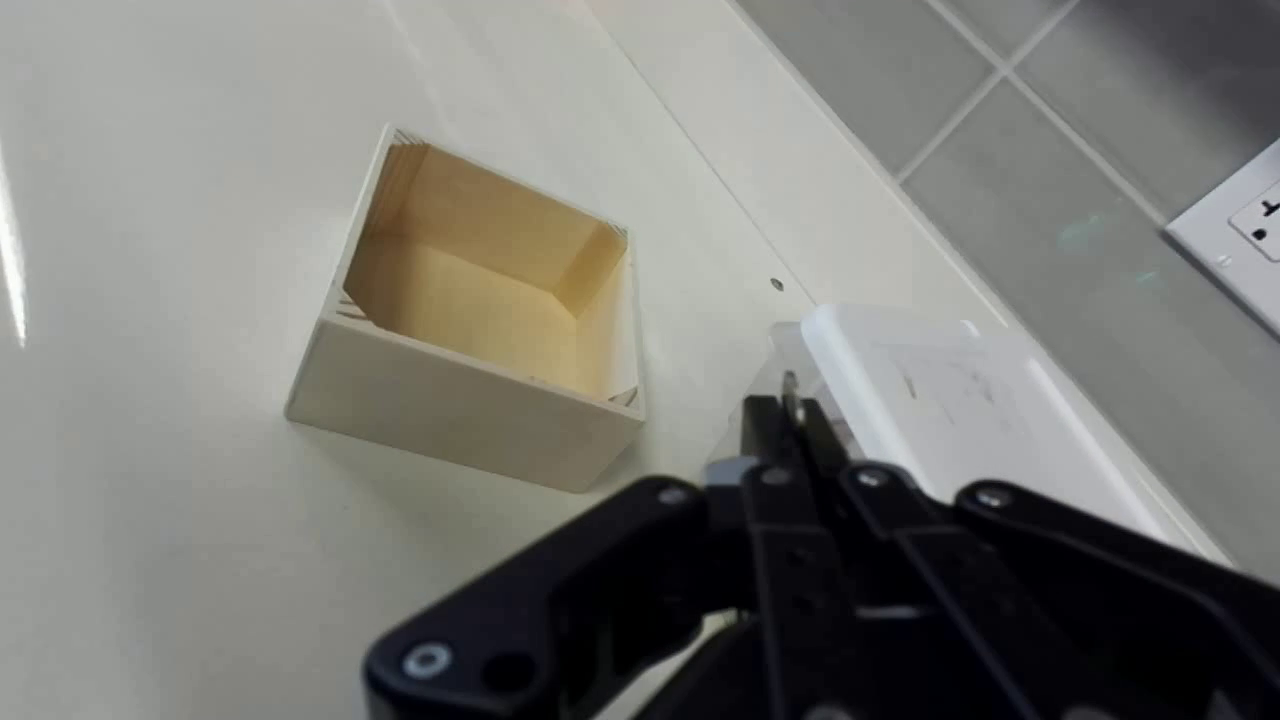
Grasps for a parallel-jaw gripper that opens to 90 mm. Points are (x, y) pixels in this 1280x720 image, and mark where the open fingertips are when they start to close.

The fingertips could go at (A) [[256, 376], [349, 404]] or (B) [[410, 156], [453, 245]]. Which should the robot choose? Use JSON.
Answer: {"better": "B", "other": "finger_hits_object"}

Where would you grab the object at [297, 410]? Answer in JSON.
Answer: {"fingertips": [[555, 341], [650, 367]]}

